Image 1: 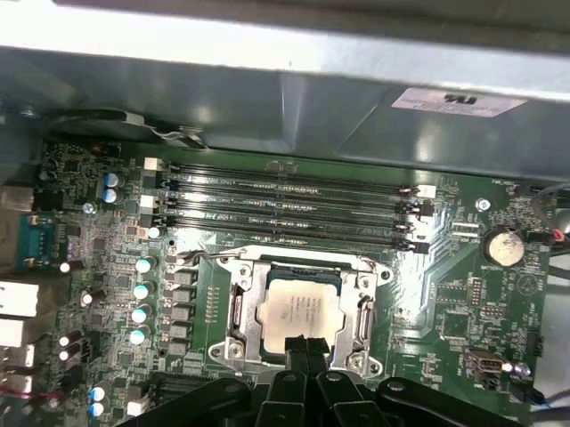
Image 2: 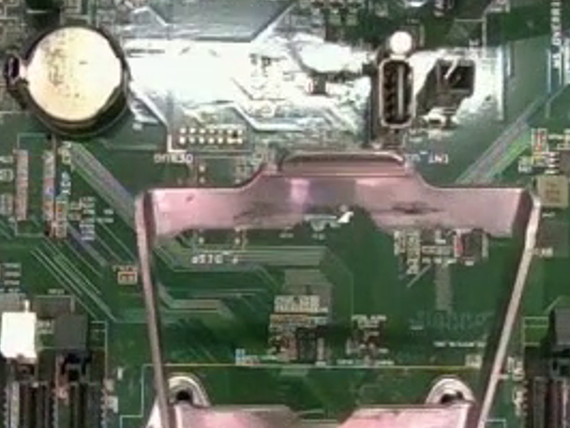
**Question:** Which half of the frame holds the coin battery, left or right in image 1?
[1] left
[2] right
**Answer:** 2

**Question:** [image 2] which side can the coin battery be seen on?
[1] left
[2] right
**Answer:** 1

